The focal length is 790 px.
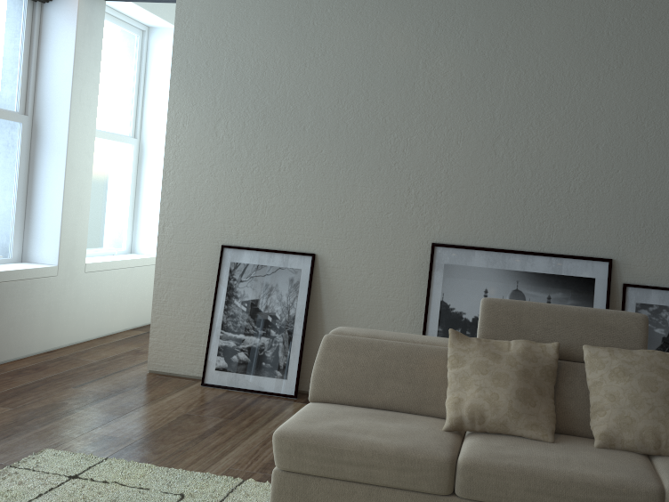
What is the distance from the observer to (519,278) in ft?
17.0

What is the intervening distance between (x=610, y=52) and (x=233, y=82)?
103 inches

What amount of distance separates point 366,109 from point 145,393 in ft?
7.92

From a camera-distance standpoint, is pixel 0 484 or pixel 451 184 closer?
pixel 0 484

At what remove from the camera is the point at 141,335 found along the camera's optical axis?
7383mm

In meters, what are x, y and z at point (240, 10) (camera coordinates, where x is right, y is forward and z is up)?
(-0.68, 5.64, 1.73)

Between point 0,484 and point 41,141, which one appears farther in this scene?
point 41,141

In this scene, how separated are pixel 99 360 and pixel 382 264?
2.38 m

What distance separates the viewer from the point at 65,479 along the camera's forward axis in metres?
3.61

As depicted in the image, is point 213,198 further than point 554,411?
Yes

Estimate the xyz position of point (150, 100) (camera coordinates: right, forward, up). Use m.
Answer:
(-1.87, 8.07, 1.54)

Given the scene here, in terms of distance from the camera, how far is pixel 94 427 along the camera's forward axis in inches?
176

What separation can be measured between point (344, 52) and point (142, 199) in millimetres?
3455

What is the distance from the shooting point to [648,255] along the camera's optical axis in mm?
5026

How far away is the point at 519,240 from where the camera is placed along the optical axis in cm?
522

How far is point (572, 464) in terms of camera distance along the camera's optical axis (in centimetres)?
315

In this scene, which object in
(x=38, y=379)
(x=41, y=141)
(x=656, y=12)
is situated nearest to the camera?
(x=656, y=12)

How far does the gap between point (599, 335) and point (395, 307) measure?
1.94 m

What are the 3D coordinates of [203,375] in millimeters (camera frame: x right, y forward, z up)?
(-917, 5610, -867)

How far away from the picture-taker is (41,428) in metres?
4.38

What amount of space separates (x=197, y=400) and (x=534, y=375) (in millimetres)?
2460

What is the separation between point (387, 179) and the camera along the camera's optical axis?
5.42 m

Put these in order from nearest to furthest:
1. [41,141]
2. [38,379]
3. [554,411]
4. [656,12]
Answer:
[554,411]
[656,12]
[38,379]
[41,141]
